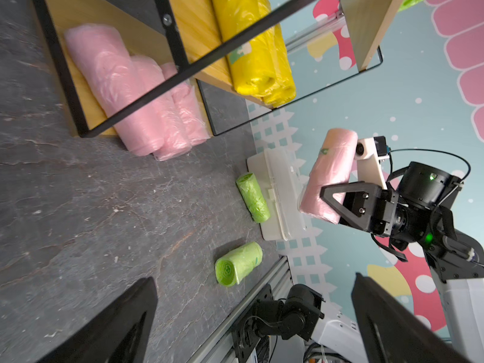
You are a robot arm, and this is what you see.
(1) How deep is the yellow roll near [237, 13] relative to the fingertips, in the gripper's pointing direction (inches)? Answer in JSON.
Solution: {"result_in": 7.8}
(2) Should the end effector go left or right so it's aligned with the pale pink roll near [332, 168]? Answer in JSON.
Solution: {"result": "right"}
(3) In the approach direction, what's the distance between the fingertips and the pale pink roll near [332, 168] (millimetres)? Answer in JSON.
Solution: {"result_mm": 217}
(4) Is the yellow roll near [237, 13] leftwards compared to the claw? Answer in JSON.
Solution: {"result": true}
